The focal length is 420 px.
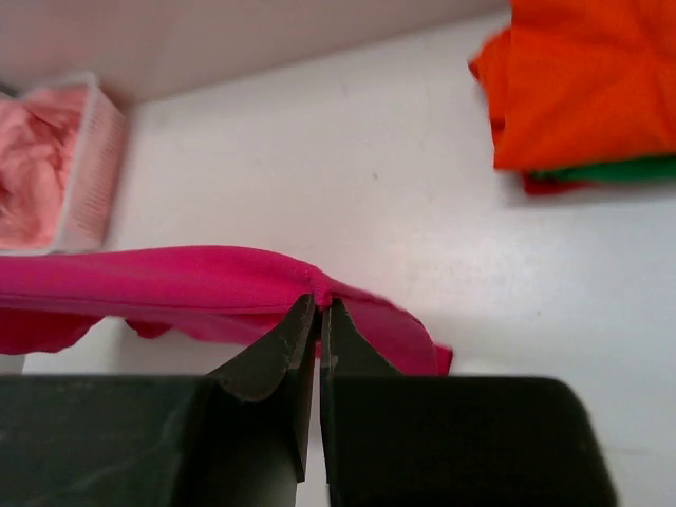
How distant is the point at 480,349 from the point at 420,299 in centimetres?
8.8

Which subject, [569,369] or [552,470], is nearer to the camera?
[552,470]

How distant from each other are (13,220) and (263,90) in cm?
55.5

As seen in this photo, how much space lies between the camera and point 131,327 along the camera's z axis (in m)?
0.693

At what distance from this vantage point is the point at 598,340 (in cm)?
41.5

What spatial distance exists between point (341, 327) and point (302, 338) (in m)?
0.012

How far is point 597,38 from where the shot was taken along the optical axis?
0.383 metres

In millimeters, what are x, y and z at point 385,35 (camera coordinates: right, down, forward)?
(68, -328, 600)

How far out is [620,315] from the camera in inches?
16.25

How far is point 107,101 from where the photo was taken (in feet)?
2.525

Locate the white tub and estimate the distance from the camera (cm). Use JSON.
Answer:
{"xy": [93, 158], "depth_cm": 74.1}

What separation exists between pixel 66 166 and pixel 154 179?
8.94 inches

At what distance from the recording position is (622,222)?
1.418ft

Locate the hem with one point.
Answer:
(160, 275)

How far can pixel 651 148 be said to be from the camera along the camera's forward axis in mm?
368

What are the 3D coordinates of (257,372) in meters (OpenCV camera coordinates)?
(-0.016, 0.022, 0.079)

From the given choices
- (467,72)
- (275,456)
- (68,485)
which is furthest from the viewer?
(467,72)

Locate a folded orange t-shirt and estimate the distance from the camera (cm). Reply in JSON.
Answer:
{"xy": [592, 86], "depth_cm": 38.0}

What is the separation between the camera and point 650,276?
1.346ft
